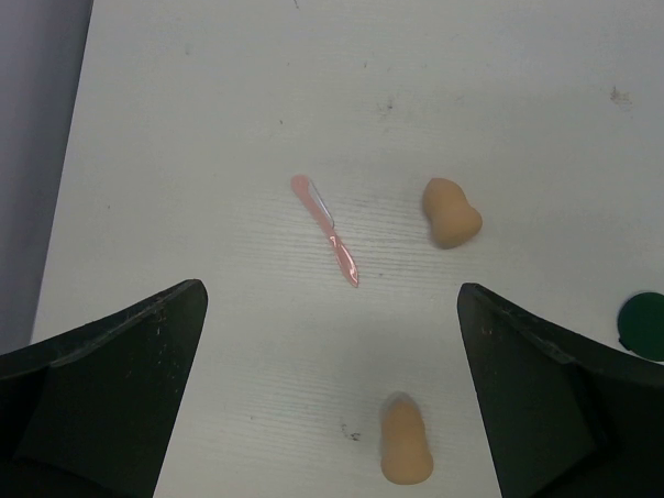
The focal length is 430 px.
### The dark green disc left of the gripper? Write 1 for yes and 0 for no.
0

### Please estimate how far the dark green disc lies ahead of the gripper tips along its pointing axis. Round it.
8 cm.

